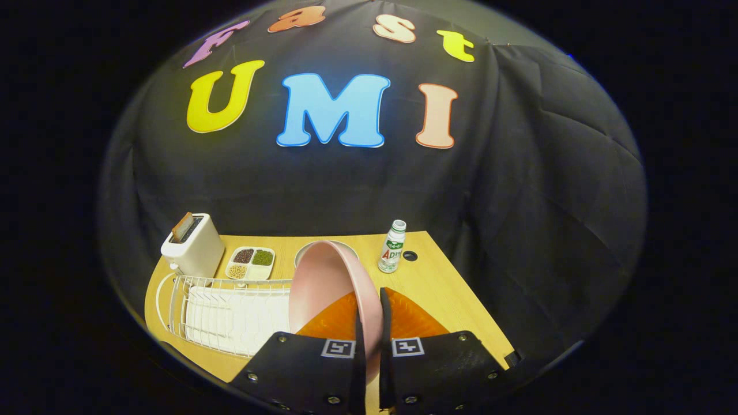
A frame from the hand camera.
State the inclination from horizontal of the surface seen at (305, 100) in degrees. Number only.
87
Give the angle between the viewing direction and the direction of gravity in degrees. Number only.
62
